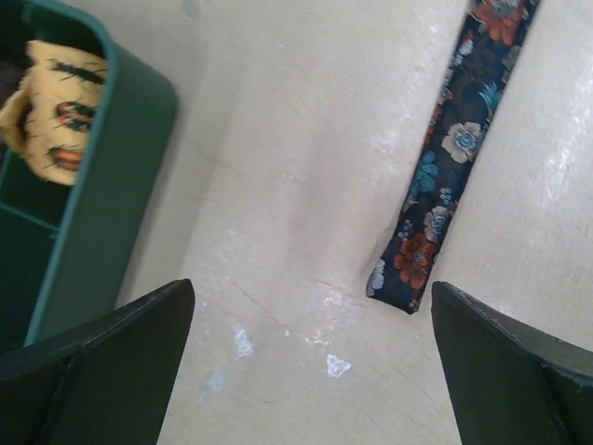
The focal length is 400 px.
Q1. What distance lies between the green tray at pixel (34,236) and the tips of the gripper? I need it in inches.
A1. Approx. 8.8 inches.

